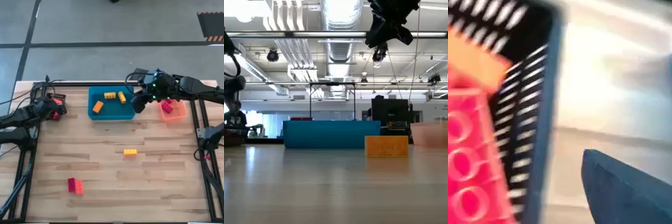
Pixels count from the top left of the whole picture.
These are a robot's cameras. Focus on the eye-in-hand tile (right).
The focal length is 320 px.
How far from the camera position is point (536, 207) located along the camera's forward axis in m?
0.129

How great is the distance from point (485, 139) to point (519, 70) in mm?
55

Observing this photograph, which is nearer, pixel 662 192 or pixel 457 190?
pixel 662 192

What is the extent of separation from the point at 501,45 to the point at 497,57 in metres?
0.026

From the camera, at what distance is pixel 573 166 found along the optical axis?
211 mm

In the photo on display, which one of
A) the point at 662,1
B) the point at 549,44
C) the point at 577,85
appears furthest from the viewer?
the point at 662,1

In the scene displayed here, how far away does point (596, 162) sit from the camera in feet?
0.327

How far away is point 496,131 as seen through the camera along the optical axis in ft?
0.585

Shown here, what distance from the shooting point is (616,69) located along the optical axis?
0.847ft

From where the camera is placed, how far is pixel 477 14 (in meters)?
0.168

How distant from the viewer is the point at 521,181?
13.9 centimetres

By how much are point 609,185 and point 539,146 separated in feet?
0.173

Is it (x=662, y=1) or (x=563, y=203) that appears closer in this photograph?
(x=563, y=203)

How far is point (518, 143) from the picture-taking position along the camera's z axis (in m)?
0.153

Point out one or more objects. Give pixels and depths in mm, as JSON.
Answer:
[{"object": "black basket", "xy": [536, 95], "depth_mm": 153}]

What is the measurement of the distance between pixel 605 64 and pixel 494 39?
101mm

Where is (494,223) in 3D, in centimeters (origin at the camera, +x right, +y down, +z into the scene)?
(-2.6, 4.5, 12.5)

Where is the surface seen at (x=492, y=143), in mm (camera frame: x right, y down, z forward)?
(-30, 14, 137)
